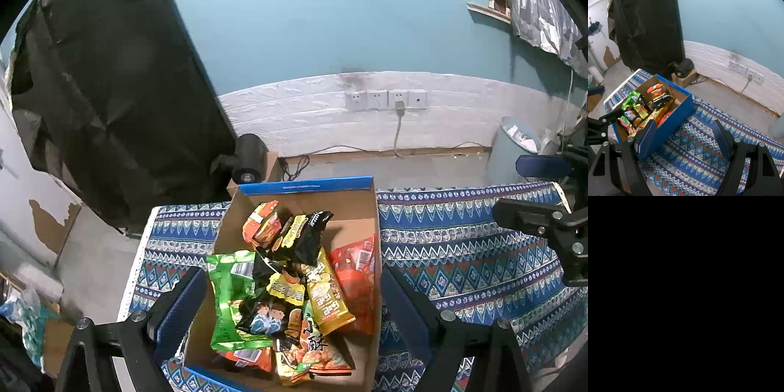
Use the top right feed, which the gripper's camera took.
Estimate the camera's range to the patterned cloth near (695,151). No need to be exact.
approx. 31 centimeters
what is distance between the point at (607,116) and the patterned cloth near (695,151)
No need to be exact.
approx. 31 centimeters
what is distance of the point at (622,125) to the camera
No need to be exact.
approx. 32 centimeters
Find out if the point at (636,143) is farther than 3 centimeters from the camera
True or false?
true
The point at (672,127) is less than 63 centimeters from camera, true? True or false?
true
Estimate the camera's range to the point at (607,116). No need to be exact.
approx. 11 centimeters
